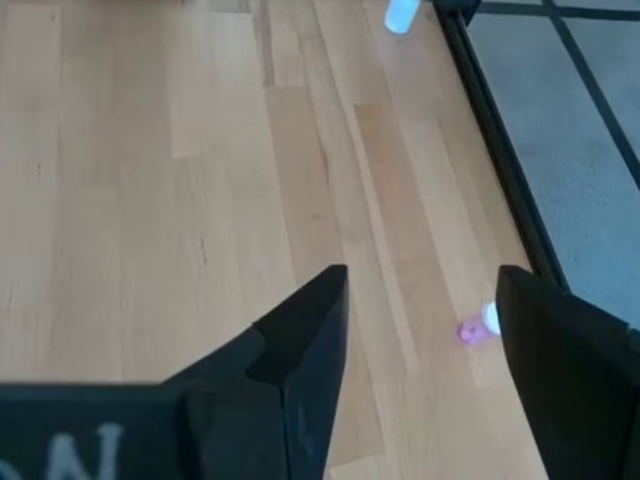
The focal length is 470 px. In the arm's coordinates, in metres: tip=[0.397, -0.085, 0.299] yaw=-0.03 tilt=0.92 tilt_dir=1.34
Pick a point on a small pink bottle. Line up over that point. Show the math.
Small pink bottle: at (480, 327)
Where the gripper would land: (286, 429)
Gap right in the image ≈ 0.164 m
Gap up in the image ≈ 0.087 m
Image right, in the arm's axes = (cos(yaw), sin(yaw)) = (cos(-0.03), sin(-0.03)) = (1.000, -0.030)
Image up, in the arm's axes = (-sin(yaw), cos(yaw)) = (0.030, 1.000)
Move = gap right * image right + gap up * image up = 0.164 * (1.000, -0.030) + 0.087 * (0.030, 1.000) = (0.167, 0.082) m
Goal = tip + move = (0.397, -0.085) + (0.167, 0.082) = (0.564, -0.003) m
Length of the move = sqrt(0.167^2 + 0.082^2) = 0.186 m
Lined up to begin with (within 0.02 m)? 0.186 >= 0.02, so no
